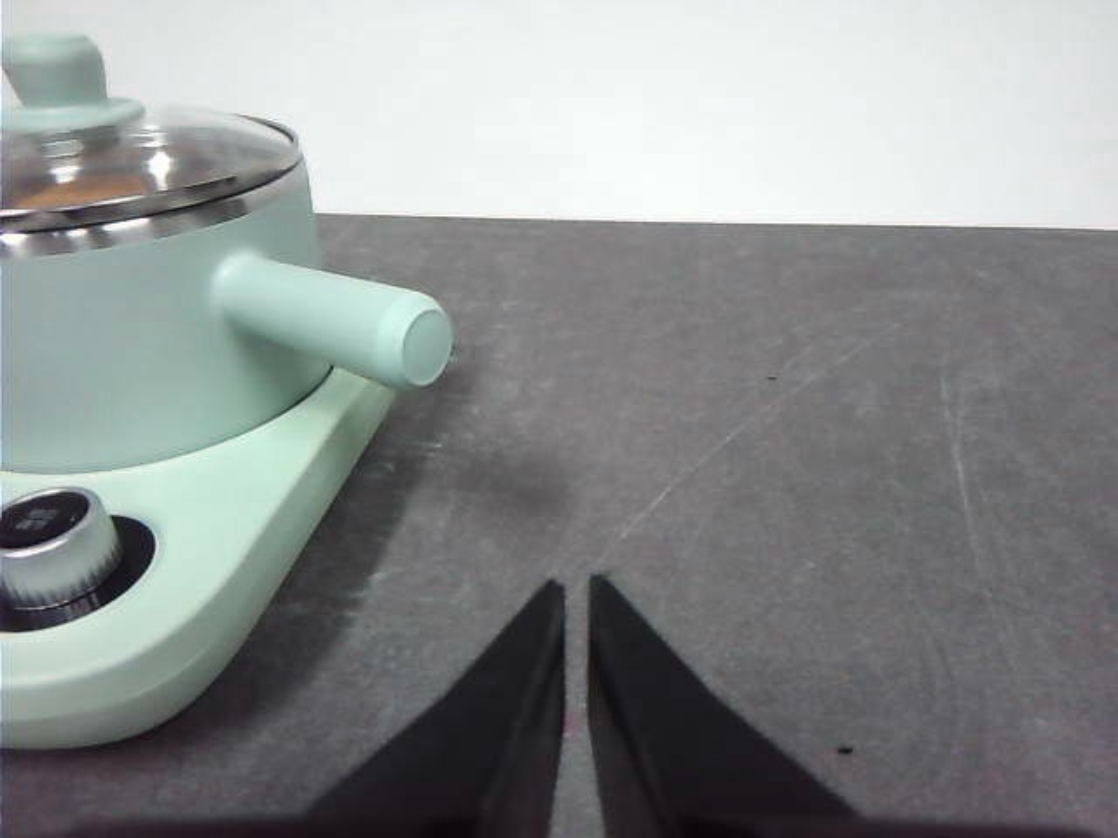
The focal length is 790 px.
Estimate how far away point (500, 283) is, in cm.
59.6
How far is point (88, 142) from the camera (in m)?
0.273
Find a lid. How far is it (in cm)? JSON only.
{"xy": [91, 157], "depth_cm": 26.4}
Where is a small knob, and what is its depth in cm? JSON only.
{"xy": [60, 545], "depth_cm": 22.1}
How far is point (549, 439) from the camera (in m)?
0.407
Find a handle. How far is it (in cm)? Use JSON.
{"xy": [386, 332], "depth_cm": 24.0}
